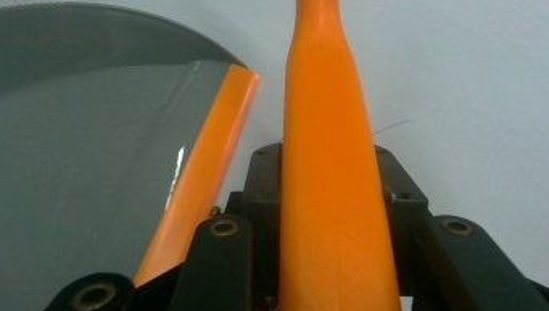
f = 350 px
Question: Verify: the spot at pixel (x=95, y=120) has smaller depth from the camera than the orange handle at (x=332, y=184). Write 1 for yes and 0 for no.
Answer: 0

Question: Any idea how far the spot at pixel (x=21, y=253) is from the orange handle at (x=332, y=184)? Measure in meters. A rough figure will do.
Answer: 0.14

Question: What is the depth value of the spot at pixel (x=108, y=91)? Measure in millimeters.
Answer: 189

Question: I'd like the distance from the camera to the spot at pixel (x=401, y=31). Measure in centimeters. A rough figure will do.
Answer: 21

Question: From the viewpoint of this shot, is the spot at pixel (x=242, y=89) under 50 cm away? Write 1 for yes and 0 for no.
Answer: 1

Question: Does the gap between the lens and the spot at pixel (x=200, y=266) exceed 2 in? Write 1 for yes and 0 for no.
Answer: 1

